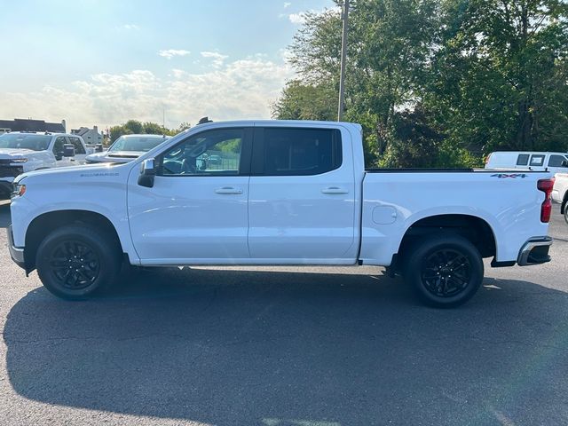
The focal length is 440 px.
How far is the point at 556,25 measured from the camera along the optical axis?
22359 mm

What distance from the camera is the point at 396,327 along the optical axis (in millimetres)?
4410

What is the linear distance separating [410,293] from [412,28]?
19.6m

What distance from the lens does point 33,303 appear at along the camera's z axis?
488 centimetres

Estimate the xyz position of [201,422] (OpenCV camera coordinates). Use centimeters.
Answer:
(-54, 135, 286)

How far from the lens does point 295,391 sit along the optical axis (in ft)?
10.5

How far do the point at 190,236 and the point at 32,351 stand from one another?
1.77 metres

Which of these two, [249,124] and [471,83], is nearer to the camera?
[249,124]

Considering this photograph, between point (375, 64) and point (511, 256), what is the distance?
1940 cm

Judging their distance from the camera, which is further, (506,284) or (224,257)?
(506,284)

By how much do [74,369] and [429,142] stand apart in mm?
22904

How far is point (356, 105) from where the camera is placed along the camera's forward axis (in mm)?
23844

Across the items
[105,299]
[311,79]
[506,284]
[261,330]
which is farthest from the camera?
[311,79]

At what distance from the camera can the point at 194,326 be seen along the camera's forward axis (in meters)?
4.35

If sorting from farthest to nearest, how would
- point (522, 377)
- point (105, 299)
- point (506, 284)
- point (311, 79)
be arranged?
point (311, 79), point (506, 284), point (105, 299), point (522, 377)

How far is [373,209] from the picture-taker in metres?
4.73

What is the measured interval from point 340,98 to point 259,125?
1497 cm

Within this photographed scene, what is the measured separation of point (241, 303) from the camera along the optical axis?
5020mm

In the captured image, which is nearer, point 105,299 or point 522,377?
point 522,377

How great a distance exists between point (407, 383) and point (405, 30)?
21.5 meters

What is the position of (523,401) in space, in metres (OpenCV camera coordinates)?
(1.70, 1.34, 3.14)

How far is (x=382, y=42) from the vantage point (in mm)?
21672

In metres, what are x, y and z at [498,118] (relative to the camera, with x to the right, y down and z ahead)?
(11.61, -5.12, 23.89)
